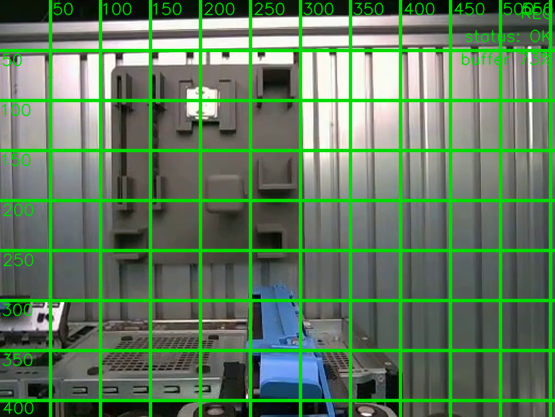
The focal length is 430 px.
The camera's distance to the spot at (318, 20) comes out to 0.482 meters.
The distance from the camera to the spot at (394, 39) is 0.486 meters.
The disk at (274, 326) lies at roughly 0.170 meters from the camera.
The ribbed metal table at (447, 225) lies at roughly 0.486 meters from the camera.
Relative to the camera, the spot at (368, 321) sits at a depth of 0.479 meters.
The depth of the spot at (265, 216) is 0.469 meters.
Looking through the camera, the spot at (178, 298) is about 0.466 meters away.
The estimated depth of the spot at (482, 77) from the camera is 0.492 meters.
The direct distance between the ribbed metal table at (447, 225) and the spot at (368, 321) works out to 0.140 meters.
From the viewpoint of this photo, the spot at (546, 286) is 0.491 meters away.
